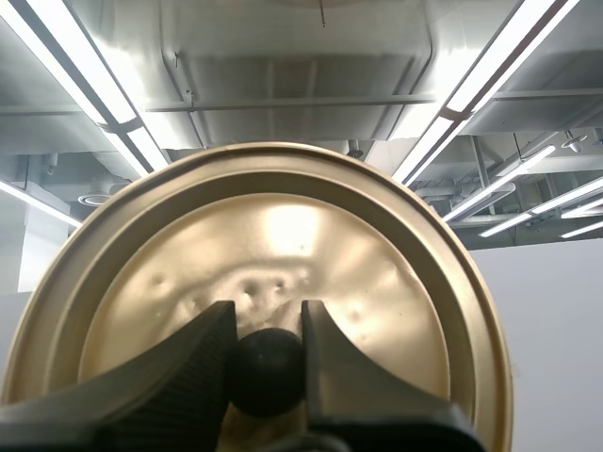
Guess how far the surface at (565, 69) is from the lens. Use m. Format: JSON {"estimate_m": 1.82}
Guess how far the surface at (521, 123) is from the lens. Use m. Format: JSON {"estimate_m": 2.23}
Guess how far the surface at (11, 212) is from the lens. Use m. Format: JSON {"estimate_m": 2.43}
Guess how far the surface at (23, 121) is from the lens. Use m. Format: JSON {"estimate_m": 1.88}
